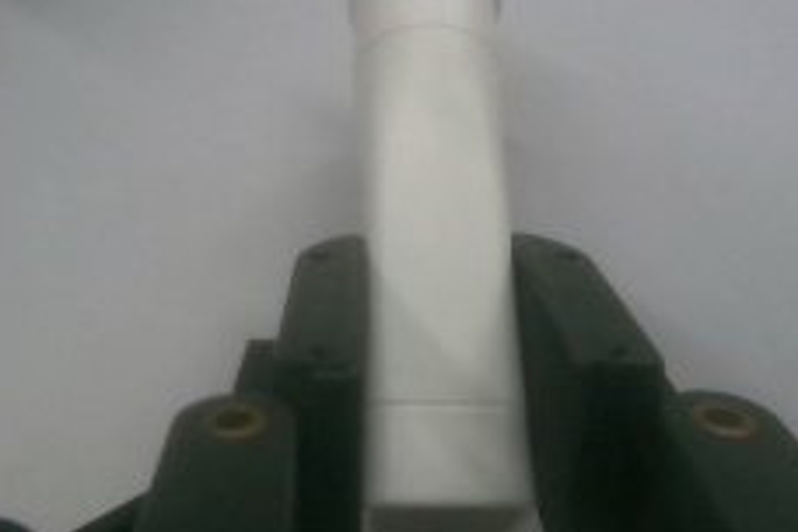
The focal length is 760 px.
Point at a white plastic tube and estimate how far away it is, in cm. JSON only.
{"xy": [432, 204], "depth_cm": 8.5}
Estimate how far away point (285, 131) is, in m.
0.152
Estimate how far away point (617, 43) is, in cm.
15.9
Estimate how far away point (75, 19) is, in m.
0.178
